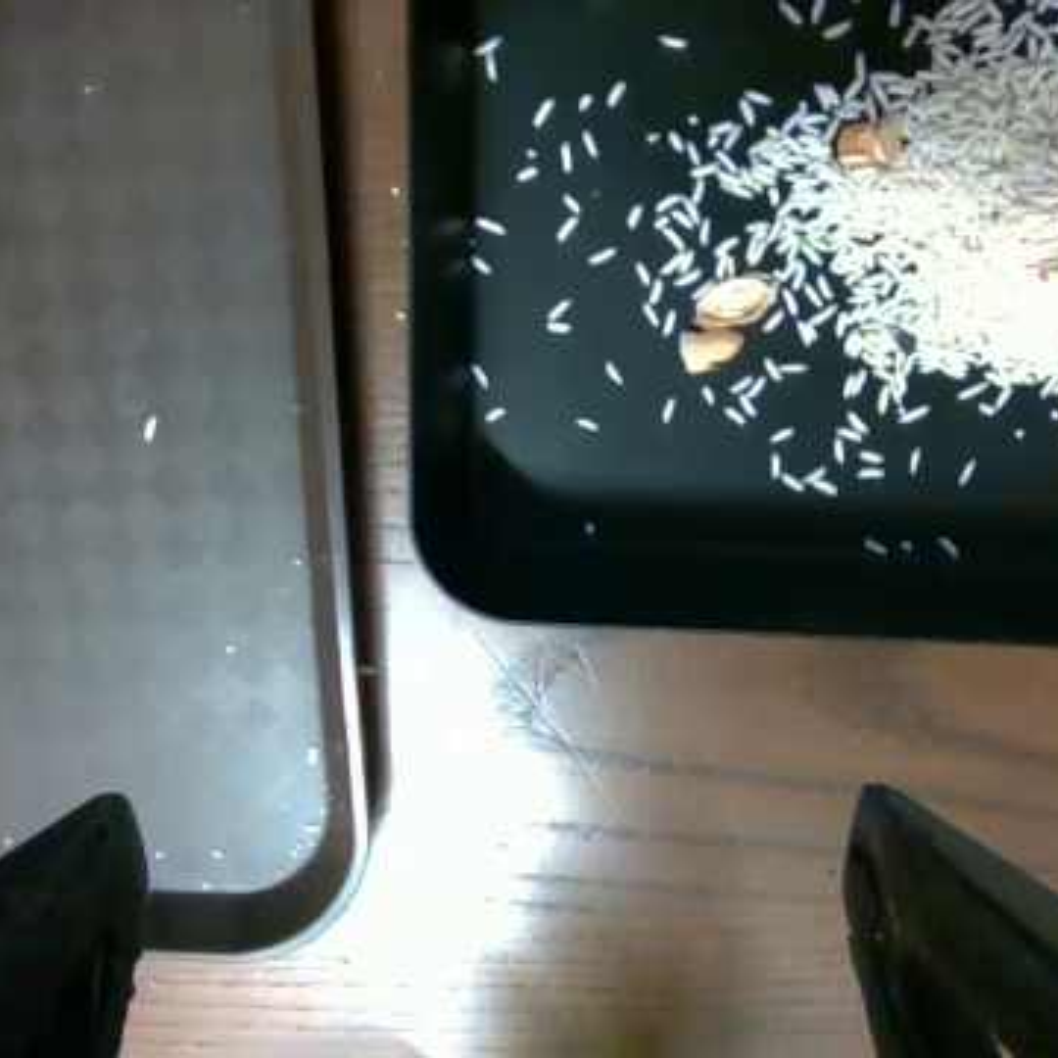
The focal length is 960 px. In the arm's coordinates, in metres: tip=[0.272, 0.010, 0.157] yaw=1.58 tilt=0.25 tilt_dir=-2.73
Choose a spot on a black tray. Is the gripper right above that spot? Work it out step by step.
Black tray: at (633, 524)
Going straight down, the gripper lands at: (539, 530)
Gap right in the picture ≈ 0.025 m
Gap up in the picture ≈ 0.003 m
Picture right, in the arm's axes = (cos(yaw), sin(yaw)) = (cos(1.58), sin(1.58)) = (-0.009, 1.000)
Picture up, in the arm's axes = (-sin(yaw), cos(yaw)) = (-1.000, -0.009)
Move = gap right × picture right + gap up × picture up = 0.025 × (-0.009, 1.000) + 0.003 × (-1.000, -0.009) = (-0.003, 0.025) m
Goal = tip + move = (0.272, 0.010) + (-0.003, 0.025) = (0.269, 0.035) m
Distance to move = √((-0.003)² + 0.025²) = 0.025 m
Lined up (within 0.02 m)? 0.025 ≥ 0.02, so no
